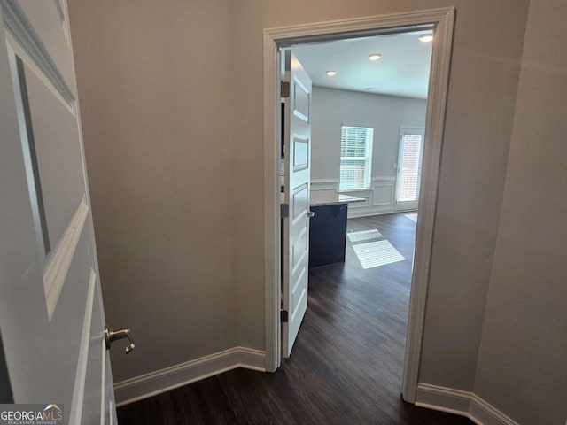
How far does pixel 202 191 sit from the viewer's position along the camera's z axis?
179 cm

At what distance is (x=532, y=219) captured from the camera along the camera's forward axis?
1.37m

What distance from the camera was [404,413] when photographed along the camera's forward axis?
5.68 feet

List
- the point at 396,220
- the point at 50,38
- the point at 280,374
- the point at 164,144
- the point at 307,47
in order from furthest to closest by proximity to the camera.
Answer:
the point at 396,220 > the point at 307,47 > the point at 280,374 > the point at 164,144 > the point at 50,38

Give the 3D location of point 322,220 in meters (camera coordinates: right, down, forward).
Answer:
(0.48, 0.09, 3.76)

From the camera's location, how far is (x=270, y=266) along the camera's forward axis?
1904mm

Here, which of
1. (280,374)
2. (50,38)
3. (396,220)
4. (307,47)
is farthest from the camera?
(396,220)

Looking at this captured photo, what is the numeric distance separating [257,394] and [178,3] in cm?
227

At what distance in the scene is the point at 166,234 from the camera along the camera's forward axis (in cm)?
173

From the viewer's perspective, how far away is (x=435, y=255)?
1618 mm

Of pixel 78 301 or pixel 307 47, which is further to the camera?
pixel 307 47

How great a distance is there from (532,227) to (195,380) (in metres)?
2.08

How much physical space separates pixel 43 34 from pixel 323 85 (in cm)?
592

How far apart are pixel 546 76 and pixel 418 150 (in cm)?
683

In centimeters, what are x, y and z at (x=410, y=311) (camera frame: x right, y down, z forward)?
(73, 57, 172)

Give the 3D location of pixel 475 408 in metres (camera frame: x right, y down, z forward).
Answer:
(1.07, 1.10, 1.67)

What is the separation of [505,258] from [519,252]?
2.8 inches

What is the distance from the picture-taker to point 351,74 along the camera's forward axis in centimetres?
481

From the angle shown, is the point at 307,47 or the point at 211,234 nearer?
the point at 211,234

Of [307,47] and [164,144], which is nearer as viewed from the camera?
[164,144]

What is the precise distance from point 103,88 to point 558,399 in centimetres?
257

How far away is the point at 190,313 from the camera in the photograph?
189 cm

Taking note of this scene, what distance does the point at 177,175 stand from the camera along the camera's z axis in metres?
1.70
